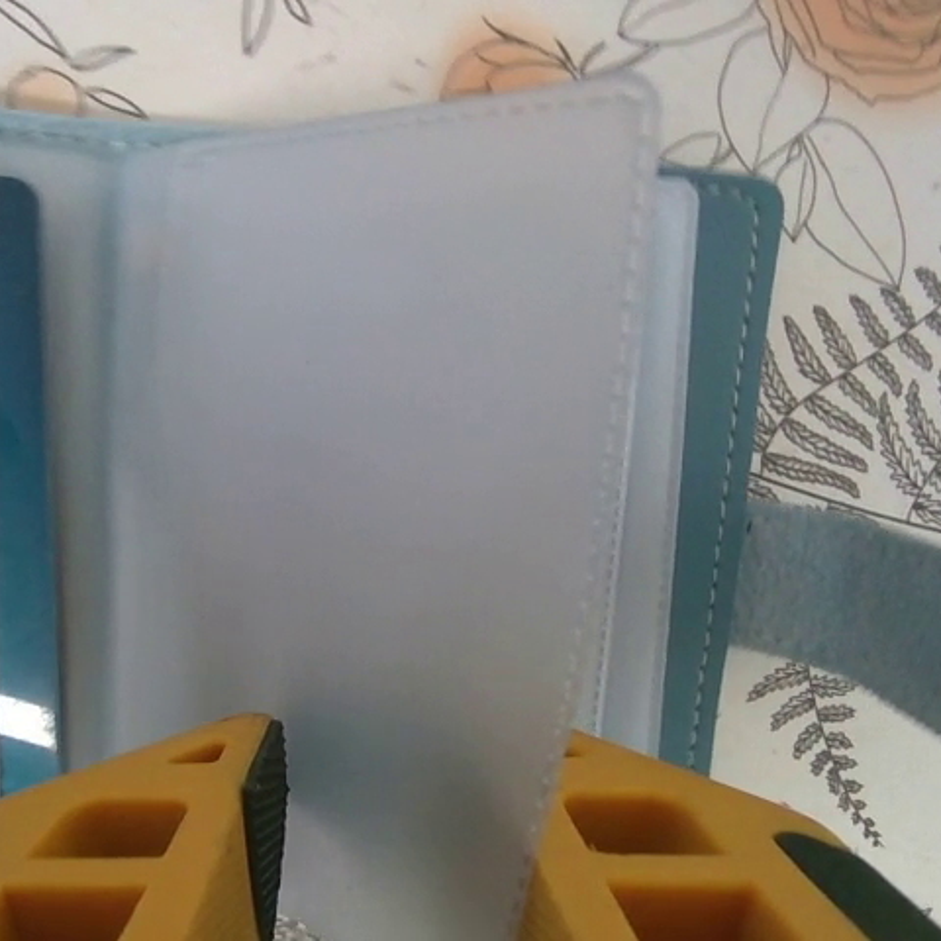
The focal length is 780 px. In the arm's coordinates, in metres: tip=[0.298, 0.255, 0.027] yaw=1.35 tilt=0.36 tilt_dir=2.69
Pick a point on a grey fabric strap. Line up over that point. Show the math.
Grey fabric strap: at (879, 610)
Going straight down, the gripper lands at: (375, 750)
Offset right in the picture ≈ 0.074 m
Offset up in the picture ≈ 0.012 m
Picture right, in the arm's axes = (cos(yaw), sin(yaw)) = (cos(1.35), sin(1.35)) = (0.219, 0.976)
Picture up, in the arm's axes = (-sin(yaw), cos(yaw)) = (-0.976, 0.219)
Move = offset right * picture right + offset up * picture up = 0.074 * (0.219, 0.976) + 0.012 * (-0.976, 0.219) = (0.004, 0.075) m
Target = tip + move = (0.298, 0.255) + (0.004, 0.075) = (0.302, 0.330) m
Distance to move = sqrt(0.004^2 + 0.075^2) = 0.075 m
Lined up already (within 0.02 m)? 0.075 >= 0.02, so no
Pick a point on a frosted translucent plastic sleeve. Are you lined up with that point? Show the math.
Frosted translucent plastic sleeve: at (369, 434)
Going straight down, the gripper lands at: (375, 750)
Offset right in the picture ≈ -0.002 m
Offset up in the picture ≈ 0.040 m
Picture right, in the arm's axes = (cos(yaw), sin(yaw)) = (cos(1.35), sin(1.35)) = (0.219, 0.976)
Picture up, in the arm's axes = (-sin(yaw), cos(yaw)) = (-0.976, 0.219)
Move = offset right * picture right + offset up * picture up = -0.002 * (0.219, 0.976) + 0.040 * (-0.976, 0.219) = (-0.039, 0.007) m
Target = tip + move = (0.298, 0.255) + (-0.039, 0.007) = (0.259, 0.262) m
Distance to move = sqrt((-0.039)^2 + 0.007^2) = 0.040 m
Lined up (within 0.02 m)? 0.040 >= 0.02, so no
